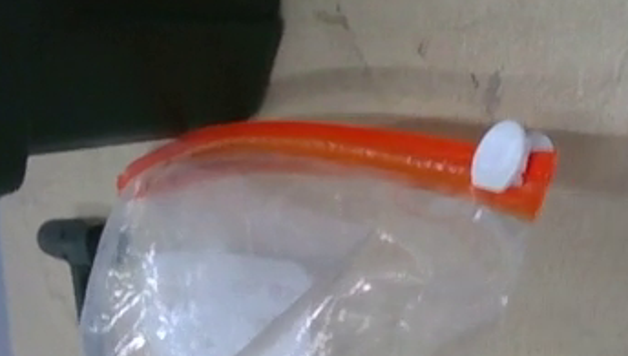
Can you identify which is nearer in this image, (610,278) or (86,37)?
(610,278)

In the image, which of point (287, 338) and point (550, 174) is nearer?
point (550, 174)

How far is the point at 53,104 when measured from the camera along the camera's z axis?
229mm

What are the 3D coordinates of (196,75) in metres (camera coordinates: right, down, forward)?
(-0.037, -0.032, 0.261)

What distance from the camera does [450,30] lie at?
21.1cm

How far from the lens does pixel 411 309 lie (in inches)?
8.77

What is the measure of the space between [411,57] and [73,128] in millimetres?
101

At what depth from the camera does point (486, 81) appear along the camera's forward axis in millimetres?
202

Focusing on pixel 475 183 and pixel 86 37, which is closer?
pixel 475 183

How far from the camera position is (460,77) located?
20.9cm

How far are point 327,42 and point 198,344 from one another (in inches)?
4.41

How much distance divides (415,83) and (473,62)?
0.022 meters

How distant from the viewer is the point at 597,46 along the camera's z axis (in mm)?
175

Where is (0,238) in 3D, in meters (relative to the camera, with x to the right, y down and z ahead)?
(-0.230, 0.046, 0.599)

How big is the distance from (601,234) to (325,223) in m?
0.089

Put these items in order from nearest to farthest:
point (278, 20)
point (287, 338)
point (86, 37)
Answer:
1. point (86, 37)
2. point (287, 338)
3. point (278, 20)

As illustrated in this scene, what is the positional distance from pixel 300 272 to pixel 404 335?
0.131 feet

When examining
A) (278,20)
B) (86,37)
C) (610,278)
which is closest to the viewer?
(610,278)

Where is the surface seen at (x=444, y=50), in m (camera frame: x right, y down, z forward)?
(0.035, -0.034, 0.213)

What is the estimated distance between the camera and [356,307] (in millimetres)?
233

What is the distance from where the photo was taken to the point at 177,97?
26.1 centimetres

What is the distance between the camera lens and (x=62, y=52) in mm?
221
